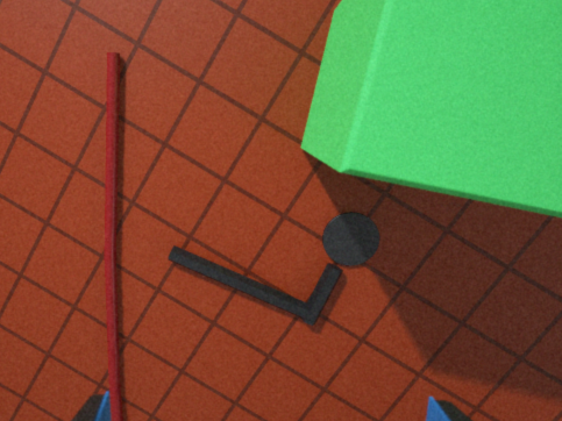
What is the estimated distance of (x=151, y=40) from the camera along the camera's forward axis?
0.168 metres

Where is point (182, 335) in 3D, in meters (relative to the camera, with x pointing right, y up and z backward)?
(-0.047, -0.059, -0.196)

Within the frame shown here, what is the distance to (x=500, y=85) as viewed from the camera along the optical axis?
9.7cm

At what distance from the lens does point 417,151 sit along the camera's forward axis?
0.324 ft

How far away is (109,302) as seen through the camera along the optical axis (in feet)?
0.606

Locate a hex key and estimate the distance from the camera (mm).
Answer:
[261,290], 186 mm

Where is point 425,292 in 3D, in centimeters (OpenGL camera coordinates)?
(6.0, -3.5, -19.8)

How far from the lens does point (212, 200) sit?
0.183 m

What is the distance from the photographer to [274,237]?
0.618 feet

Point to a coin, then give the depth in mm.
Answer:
(350, 238), 189 mm

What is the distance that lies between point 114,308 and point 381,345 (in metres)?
0.121

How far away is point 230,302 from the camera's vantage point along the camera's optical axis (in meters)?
0.194

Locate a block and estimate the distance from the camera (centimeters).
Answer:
(498, 64), 9.6 centimeters

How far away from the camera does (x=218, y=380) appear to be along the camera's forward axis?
201mm
